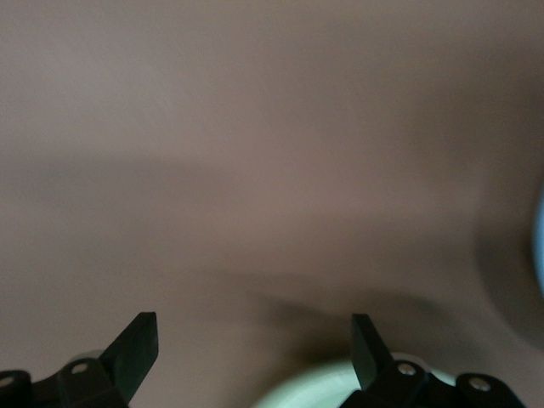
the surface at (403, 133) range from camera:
0.20 m
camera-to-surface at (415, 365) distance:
0.10 m
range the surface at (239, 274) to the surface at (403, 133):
0.14 m
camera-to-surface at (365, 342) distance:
0.13 m
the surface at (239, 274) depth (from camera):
0.22 m
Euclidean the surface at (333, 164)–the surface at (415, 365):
0.13 m
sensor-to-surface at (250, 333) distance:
0.23 m
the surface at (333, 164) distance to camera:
0.21 m
